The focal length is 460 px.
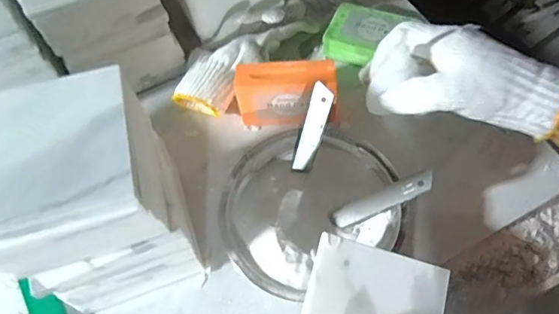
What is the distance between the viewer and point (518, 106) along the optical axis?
33.0 cm

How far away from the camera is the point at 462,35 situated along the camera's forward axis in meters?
0.34

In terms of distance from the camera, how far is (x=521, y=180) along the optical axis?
16.19 inches

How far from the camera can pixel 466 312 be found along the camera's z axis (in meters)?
0.37

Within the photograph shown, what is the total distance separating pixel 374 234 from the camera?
0.37 meters

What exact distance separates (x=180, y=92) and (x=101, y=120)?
0.19 m

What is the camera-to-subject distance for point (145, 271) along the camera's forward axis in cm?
36.1

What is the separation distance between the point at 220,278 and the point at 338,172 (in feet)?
0.45

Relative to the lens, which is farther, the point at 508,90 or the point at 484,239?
the point at 484,239

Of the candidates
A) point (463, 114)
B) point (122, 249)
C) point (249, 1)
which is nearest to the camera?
point (122, 249)

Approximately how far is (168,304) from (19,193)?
0.17m

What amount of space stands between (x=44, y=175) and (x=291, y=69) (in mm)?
231

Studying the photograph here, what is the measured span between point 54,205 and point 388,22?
36.8 cm

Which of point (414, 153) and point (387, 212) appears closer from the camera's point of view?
point (387, 212)

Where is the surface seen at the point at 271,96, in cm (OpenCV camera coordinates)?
(-0.7, -5.7, 43.0)

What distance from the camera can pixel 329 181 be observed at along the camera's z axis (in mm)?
408

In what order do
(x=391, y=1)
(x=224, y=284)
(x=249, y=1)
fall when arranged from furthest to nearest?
(x=391, y=1) → (x=249, y=1) → (x=224, y=284)

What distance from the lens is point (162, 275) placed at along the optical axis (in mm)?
373

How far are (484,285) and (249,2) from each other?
1.158ft

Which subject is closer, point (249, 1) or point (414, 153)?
point (414, 153)

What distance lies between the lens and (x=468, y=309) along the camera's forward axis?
0.37 metres

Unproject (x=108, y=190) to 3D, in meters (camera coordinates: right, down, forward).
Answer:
(-0.093, 0.019, 0.259)

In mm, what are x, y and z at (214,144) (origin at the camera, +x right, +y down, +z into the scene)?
(-63, -13, 461)
